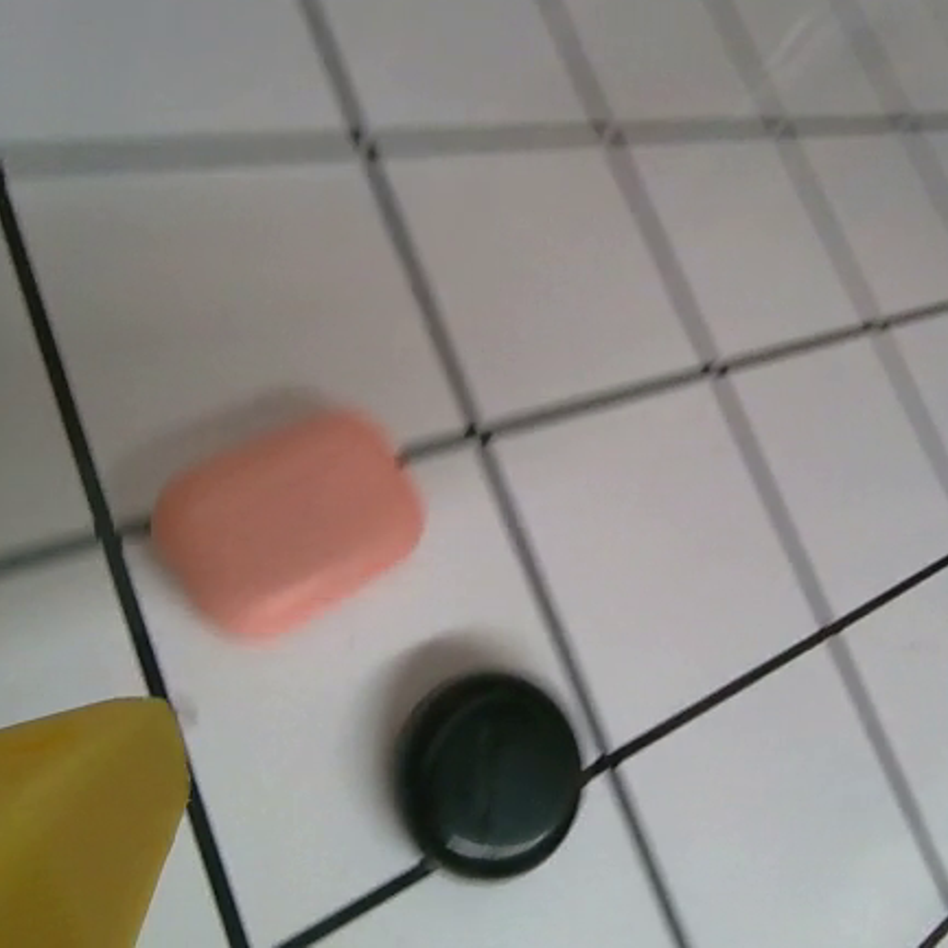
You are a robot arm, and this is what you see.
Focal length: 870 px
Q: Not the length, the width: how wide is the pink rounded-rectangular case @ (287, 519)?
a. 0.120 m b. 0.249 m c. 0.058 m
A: c
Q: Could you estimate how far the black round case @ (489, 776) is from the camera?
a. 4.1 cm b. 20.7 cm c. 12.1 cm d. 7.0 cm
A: b
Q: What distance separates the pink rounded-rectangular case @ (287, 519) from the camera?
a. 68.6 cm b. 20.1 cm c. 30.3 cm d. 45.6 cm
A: b
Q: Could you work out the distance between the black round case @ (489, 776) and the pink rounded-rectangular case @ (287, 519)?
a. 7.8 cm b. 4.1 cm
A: a
